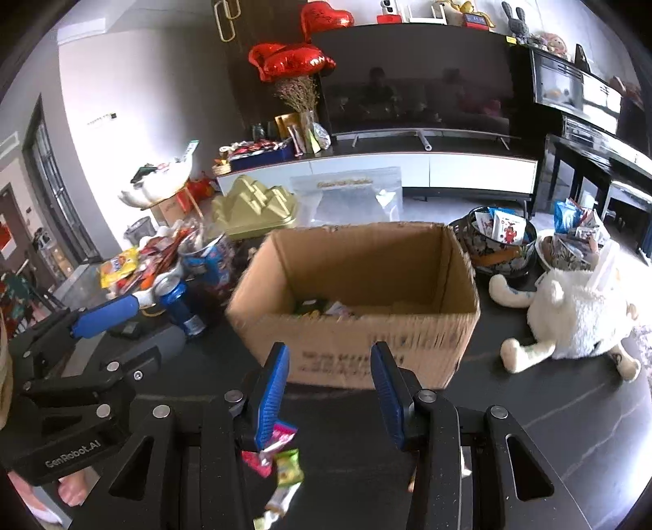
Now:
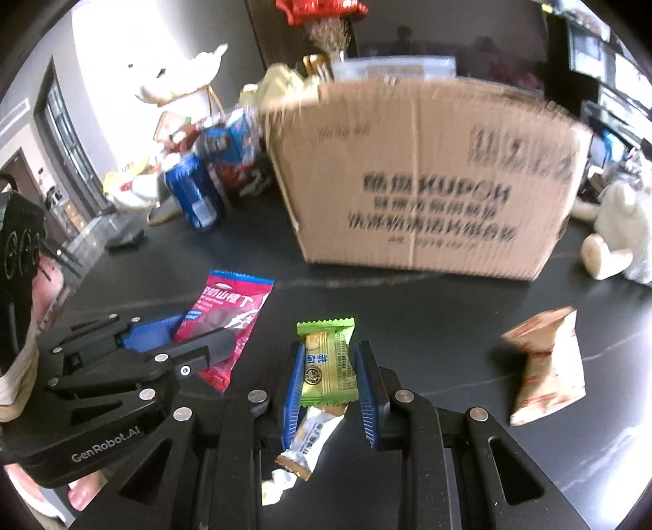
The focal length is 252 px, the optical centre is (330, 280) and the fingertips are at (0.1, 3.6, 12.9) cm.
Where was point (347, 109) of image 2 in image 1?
[284, 327]
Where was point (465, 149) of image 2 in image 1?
[365, 343]
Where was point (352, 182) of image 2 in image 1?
[295, 354]
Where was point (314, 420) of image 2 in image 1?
[283, 485]
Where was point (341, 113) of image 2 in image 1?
[281, 328]
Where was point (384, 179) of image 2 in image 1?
[316, 355]
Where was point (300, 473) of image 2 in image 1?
[280, 513]
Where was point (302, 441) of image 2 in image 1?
[279, 495]
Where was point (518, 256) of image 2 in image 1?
[423, 380]
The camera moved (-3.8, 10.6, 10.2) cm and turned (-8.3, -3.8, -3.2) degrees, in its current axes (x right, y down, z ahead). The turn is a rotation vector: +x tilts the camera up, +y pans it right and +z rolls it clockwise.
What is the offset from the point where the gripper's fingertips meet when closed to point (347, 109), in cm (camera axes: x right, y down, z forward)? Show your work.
In image 1: (284, 327)
Lens distortion: too large to triangulate
Depth ~ 12.4 cm
Right of the camera ~ 1.0 cm
Down from the camera ~ -10.2 cm
Offset = (right, down, depth) - fingertips = (1.0, -10.2, 12.4) - (0.1, 3.6, 12.9) = (0.9, -13.8, -0.5) cm
Between the fingers? no
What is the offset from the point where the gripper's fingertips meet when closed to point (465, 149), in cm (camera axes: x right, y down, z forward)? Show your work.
In image 1: (365, 343)
Lens distortion: too large to triangulate
Depth ~ 12.1 cm
Right of the camera ~ 8.2 cm
Down from the camera ~ -8.0 cm
Offset = (right, down, depth) - fingertips = (8.2, -8.0, 12.1) - (0.1, 3.6, 12.9) = (8.1, -11.6, -0.8) cm
Between the fingers? no
